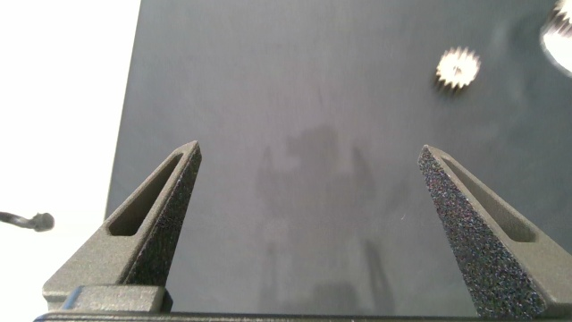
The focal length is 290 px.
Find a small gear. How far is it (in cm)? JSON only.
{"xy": [459, 63], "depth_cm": 32.9}
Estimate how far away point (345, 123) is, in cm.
35.0
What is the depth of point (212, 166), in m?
0.354
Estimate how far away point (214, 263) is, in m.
0.314
